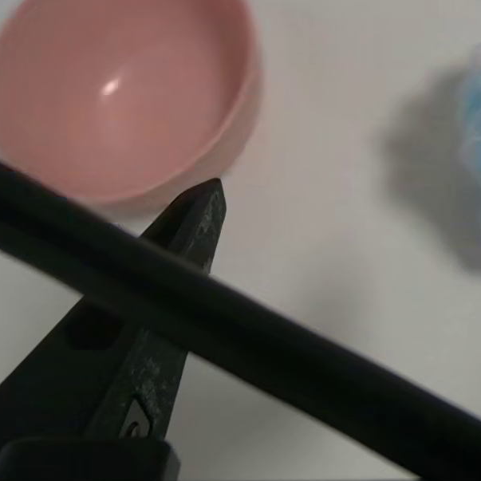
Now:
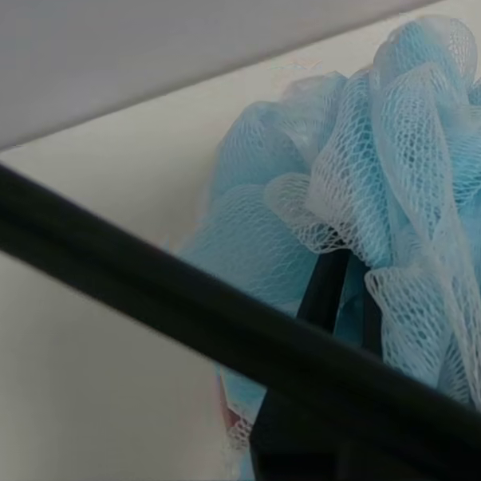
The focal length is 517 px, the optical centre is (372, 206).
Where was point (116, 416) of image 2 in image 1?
out of view
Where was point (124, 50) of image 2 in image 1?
out of view
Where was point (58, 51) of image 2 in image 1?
out of view
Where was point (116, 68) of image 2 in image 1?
out of view
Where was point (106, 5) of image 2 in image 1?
out of view
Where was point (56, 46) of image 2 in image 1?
out of view
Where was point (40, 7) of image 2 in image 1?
out of view
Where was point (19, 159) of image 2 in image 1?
out of view
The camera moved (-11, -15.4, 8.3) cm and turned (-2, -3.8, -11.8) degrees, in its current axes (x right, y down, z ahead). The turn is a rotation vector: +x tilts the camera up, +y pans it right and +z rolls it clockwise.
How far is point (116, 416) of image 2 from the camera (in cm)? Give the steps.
Match in image 1: out of view, so can't triangulate
Depth: about 26.2 cm
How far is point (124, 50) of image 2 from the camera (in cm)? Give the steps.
Match in image 1: out of view, so can't triangulate
Depth: about 27.0 cm
